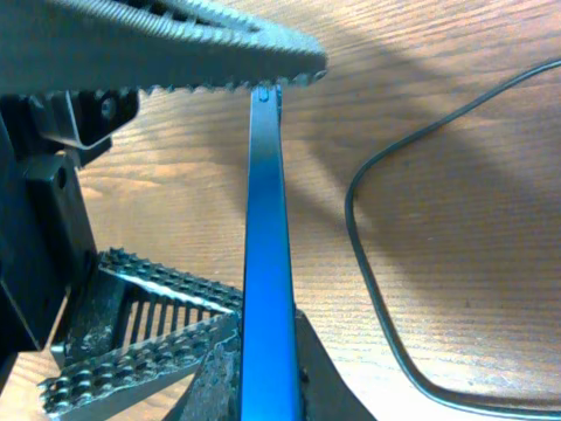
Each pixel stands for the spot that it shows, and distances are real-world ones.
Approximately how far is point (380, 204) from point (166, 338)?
0.538 feet

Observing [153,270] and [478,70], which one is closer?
[153,270]

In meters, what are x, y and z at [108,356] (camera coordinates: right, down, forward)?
(-0.059, 0.050, 0.125)

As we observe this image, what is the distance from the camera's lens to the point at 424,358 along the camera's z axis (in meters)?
0.210

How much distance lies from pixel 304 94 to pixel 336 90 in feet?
0.087

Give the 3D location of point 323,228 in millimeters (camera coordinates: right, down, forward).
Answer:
(29, 12, 260)

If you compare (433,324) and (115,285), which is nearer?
(115,285)

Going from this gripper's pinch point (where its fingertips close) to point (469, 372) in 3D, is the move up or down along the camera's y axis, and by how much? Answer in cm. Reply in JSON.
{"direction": "down", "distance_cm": 4.9}

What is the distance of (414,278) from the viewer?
8.88 inches

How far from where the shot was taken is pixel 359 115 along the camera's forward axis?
0.277m

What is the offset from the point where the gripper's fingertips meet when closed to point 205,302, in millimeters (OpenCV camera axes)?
(-23, 1, 50)

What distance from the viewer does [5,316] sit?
0.106 meters

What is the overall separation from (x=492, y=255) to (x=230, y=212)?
178 millimetres

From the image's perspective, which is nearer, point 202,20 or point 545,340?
point 202,20

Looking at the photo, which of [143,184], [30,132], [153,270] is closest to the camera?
[30,132]

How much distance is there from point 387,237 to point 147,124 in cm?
26.8

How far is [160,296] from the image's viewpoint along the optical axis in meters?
0.148

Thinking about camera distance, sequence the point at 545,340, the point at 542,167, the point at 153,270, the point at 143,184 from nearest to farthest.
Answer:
the point at 153,270 → the point at 545,340 → the point at 542,167 → the point at 143,184

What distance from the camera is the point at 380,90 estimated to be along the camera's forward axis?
10.83 inches

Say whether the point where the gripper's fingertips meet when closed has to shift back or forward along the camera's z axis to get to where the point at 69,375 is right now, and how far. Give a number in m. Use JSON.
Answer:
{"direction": "forward", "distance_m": 0.024}

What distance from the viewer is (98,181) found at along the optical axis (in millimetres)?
386

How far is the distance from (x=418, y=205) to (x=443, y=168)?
0.027 m

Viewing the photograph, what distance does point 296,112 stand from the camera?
30.2 cm

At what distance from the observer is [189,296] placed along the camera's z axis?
0.146 meters

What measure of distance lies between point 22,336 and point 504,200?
23.5 centimetres

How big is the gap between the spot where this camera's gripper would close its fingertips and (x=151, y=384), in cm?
5.3

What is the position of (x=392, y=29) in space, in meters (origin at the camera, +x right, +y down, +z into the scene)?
(0.083, -0.135, 0.287)
